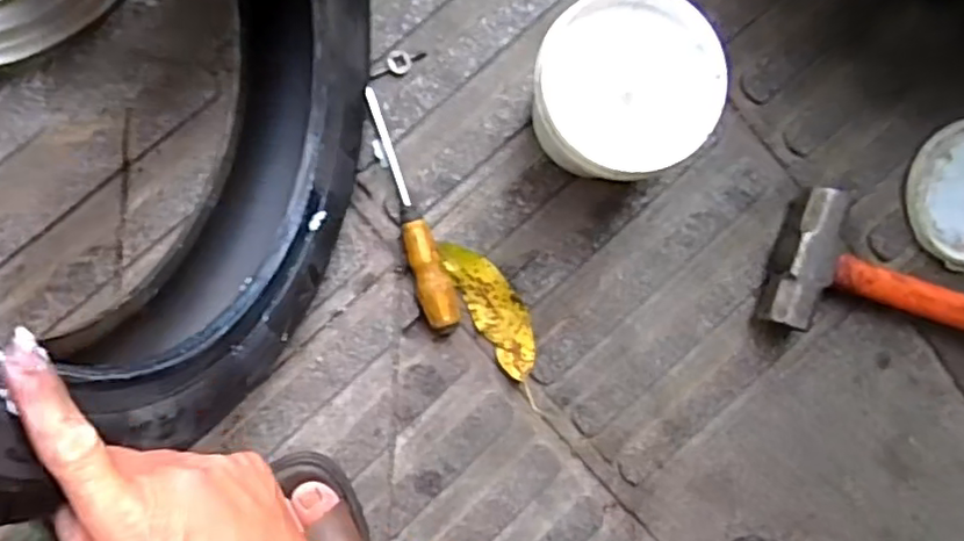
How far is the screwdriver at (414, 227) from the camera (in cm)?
58.4
